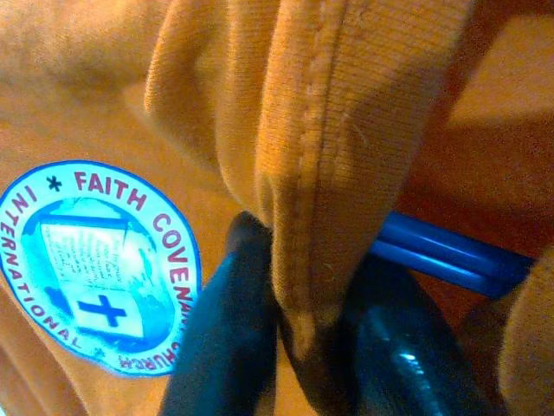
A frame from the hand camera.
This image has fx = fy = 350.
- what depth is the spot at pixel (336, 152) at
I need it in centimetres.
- Approx. 5.8 centimetres.
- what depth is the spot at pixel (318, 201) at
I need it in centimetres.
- Approx. 5.8 centimetres.
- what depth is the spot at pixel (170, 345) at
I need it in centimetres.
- Approx. 12.5 centimetres.
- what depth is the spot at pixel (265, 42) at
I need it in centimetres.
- Approx. 6.0 centimetres.
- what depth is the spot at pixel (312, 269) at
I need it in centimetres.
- Approx. 5.6 centimetres.
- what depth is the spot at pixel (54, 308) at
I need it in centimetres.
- Approx. 14.3 centimetres.
